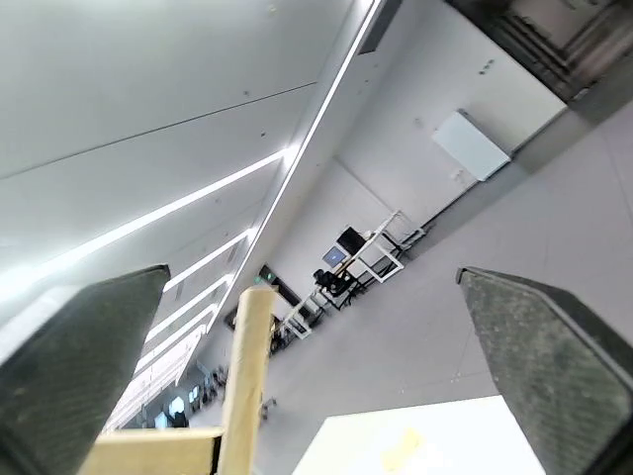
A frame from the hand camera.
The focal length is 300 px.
(1) In terms of distance to the camera, which is greater: the spot at pixel <38, 207> or the spot at pixel <8, 44>?
Solution: spot at pixel <38, 207>
(2) Report the depth value at the spot at pixel <51, 167>. [m]
Solution: 1.95
(3) Which is at a greater distance from the camera, the spot at pixel <160, 95> or the spot at pixel <89, 347>?
Solution: spot at pixel <160, 95>
